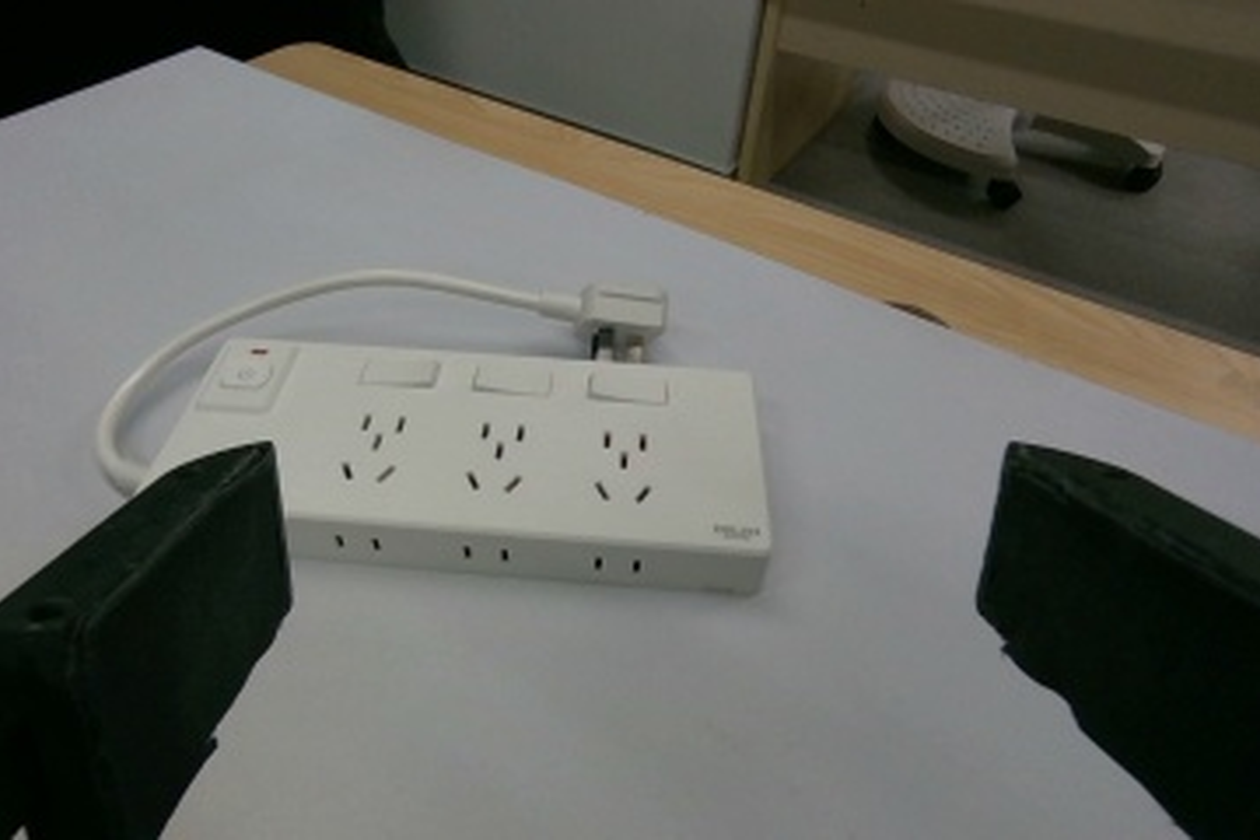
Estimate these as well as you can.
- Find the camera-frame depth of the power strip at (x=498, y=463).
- Looks like 26.5cm.
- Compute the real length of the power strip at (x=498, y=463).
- I make the power strip at (x=498, y=463) about 21.1cm.
